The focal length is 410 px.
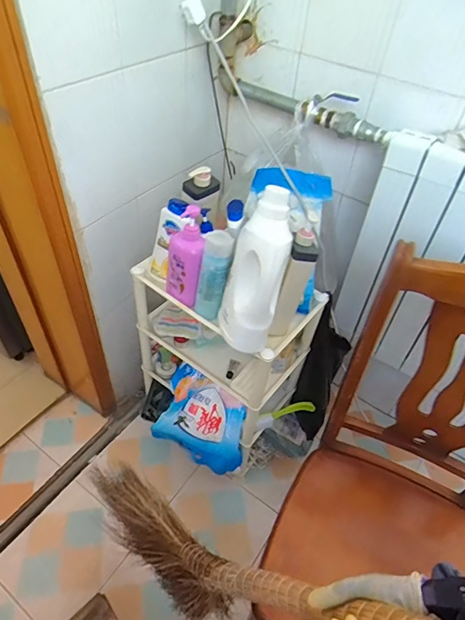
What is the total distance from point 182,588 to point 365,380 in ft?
2.91

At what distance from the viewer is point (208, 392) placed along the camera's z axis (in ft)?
3.83

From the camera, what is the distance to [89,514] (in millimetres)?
1196

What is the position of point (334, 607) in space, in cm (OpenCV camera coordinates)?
(11.3, 32.9, 45.8)

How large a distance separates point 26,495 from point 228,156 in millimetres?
1173

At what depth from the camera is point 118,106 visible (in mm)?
902

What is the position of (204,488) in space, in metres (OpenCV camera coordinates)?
(-0.086, 0.550, 1.274)

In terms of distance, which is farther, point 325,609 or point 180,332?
point 180,332

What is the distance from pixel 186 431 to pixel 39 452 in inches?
20.43

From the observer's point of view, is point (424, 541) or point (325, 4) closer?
point (424, 541)

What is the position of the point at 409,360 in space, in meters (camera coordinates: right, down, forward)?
(0.510, 0.144, 1.195)

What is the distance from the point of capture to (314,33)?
3.712 feet

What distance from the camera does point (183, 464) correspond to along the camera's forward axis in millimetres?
1325

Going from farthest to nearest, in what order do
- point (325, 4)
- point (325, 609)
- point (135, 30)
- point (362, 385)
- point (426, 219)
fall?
point (362, 385) > point (325, 4) > point (426, 219) > point (135, 30) > point (325, 609)

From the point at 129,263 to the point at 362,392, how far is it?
36.41 inches

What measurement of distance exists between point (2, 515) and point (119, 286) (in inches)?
29.43

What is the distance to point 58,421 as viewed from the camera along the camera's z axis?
54.55 inches

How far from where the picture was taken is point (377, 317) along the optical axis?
0.78 metres

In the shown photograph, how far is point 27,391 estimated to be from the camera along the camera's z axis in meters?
1.45

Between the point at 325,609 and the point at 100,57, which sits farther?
the point at 100,57

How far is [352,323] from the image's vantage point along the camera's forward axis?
121.1cm

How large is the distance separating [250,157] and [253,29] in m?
0.30

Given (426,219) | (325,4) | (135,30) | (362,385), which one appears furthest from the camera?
(362,385)
